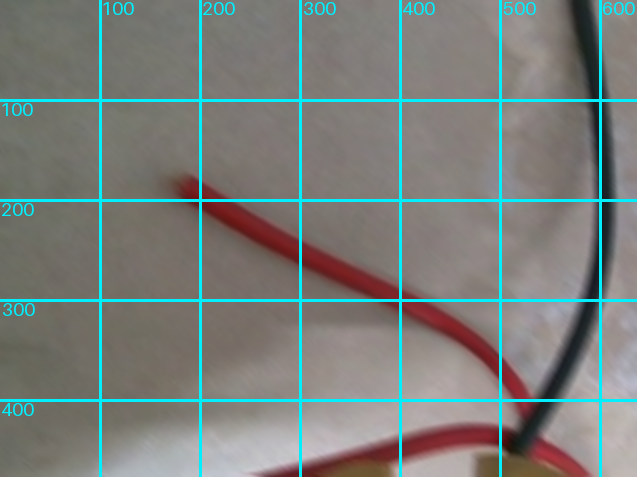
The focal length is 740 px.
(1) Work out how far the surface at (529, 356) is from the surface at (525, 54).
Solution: Around 5.3 cm.
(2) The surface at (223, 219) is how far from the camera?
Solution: I'd say 10.3 cm.
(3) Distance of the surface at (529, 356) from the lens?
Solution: About 13.0 cm from the camera.
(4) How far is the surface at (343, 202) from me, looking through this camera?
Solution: I'd say 11.0 cm.
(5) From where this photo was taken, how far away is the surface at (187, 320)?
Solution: It's about 10.6 cm away.
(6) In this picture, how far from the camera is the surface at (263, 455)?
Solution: Maybe 11.6 cm.
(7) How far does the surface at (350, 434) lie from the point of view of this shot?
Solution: Roughly 12.0 cm.
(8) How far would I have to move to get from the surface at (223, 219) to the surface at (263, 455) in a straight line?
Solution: About 3.8 cm apart.
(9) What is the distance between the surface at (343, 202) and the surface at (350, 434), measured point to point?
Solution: 3.8 cm
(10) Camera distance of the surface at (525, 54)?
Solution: Its depth is about 11.5 cm.
